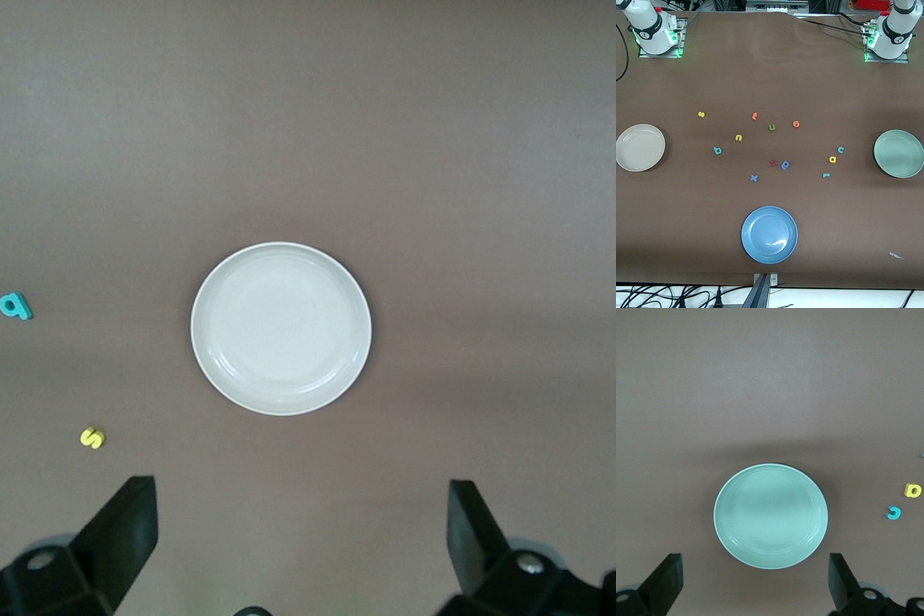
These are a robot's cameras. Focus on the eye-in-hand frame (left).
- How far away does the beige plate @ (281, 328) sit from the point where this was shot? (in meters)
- 0.572 m.
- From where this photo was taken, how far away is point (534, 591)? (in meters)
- 0.093 m.
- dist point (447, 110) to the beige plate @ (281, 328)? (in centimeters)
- 29.7 cm.
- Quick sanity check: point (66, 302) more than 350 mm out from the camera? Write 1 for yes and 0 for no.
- 1
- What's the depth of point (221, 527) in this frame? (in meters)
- 0.639 m.
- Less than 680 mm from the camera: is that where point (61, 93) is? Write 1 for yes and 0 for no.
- 1
